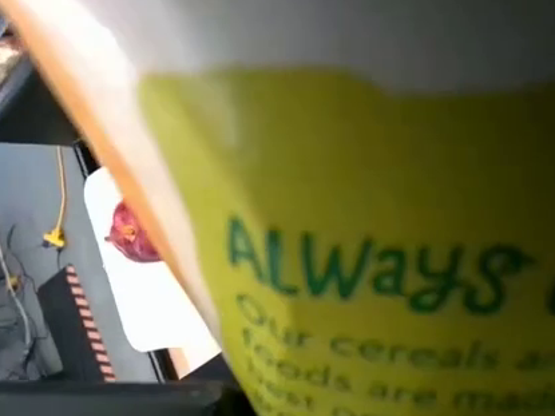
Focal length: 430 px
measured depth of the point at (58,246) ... 237.6 centimetres
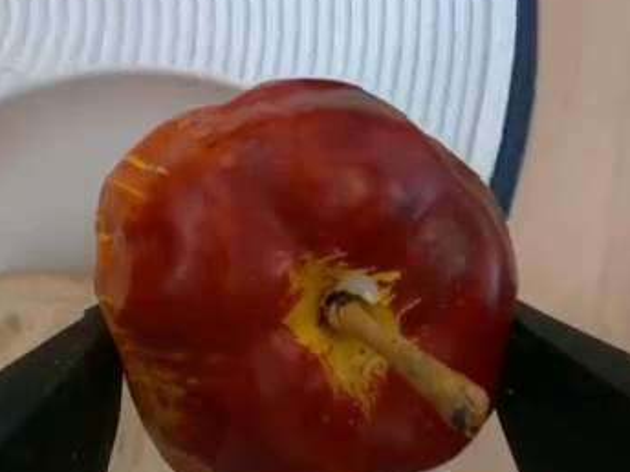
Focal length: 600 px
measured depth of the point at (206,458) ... 8.6 centimetres
